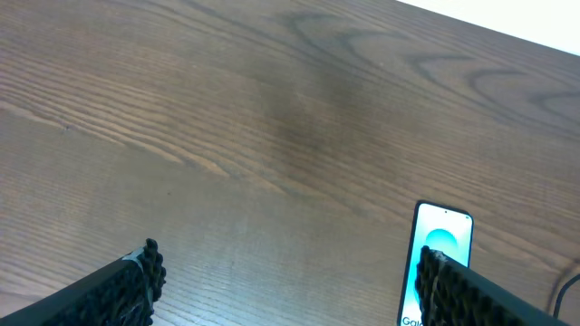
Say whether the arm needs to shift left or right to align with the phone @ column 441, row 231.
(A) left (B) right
B
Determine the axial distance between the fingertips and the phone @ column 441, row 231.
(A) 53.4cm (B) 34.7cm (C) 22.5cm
C
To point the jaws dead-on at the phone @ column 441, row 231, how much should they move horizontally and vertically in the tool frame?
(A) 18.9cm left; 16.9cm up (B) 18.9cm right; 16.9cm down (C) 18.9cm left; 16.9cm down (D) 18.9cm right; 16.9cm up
B
